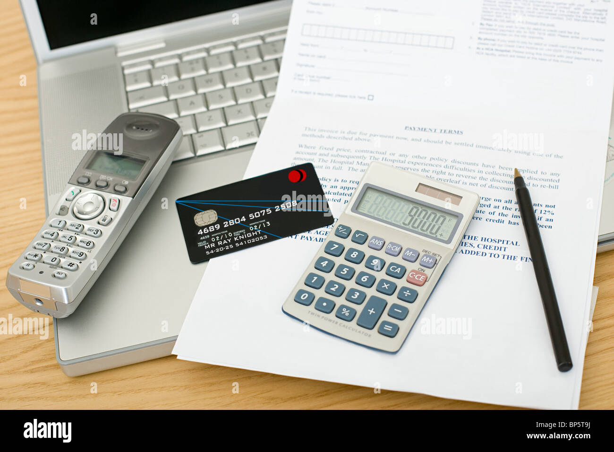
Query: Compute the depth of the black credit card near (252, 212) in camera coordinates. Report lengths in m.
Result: ~0.489 m.
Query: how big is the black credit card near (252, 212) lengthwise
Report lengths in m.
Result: ~0.086 m.
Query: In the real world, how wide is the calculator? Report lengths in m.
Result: ~0.066 m.
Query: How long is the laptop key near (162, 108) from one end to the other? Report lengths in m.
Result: ~0.025 m.
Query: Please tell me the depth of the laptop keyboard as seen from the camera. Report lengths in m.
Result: ~0.539 m.
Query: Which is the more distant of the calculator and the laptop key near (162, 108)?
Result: The laptop key.
